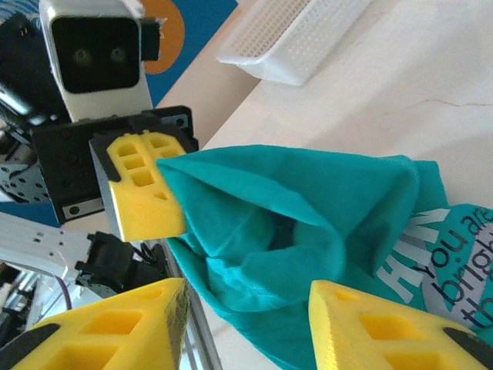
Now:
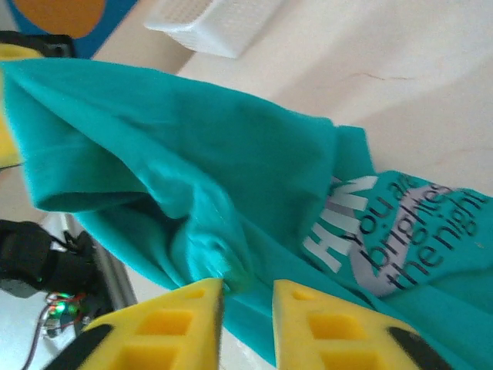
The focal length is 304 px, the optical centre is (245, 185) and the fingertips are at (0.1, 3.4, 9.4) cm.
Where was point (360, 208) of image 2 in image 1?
[431, 240]
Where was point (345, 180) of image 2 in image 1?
[417, 212]
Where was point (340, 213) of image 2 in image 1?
[411, 244]
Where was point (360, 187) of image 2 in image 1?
[431, 219]
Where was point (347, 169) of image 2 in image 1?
[420, 202]
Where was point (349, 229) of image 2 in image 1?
[421, 261]
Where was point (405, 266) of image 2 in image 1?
[482, 302]
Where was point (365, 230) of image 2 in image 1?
[437, 263]
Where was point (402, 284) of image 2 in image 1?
[479, 320]
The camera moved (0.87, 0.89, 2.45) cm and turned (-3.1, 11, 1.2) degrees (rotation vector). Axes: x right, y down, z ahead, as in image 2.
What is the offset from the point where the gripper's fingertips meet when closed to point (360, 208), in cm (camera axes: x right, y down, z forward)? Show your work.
In image 1: (431, 240)
Lens distortion: small
With the camera's turn undone = (431, 240) rotated by (3.1, -11, -1.2) degrees = (358, 216)
Shift in y = 216 - 208 = 8 px, too small to triangulate
Depth ~ 22.5 cm
Right of the camera = (x - centre x) * depth / focal length = (360 - 245) * 22.5 / 304 = 8.5 cm
Down from the camera = (y - centre y) * depth / focal length = (208 - 185) * 22.5 / 304 = 1.7 cm
Offset = (right, down, depth) - fingertips = (8.5, 1.7, 22.5) - (0.1, 3.4, 9.4) = (8.4, -1.7, 13.1) cm
Between the fingers? no
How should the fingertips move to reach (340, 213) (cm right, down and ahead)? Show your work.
In image 1: (411, 244)
Lens distortion: small
With the camera's turn undone = (411, 244) rotated by (3.1, -11, -1.2) degrees = (342, 220)
Shift in y = 220 - 213 = 7 px, too small to triangulate
Depth ~ 23.8 cm
Right of the camera = (x - centre x) * depth / focal length = (340 - 245) * 23.8 / 304 = 7.4 cm
Down from the camera = (y - centre y) * depth / focal length = (213 - 185) * 23.8 / 304 = 2.2 cm
Offset = (right, down, depth) - fingertips = (7.4, 2.2, 23.8) - (0.1, 3.4, 9.4) = (7.3, -1.2, 14.4) cm
Between the fingers? no
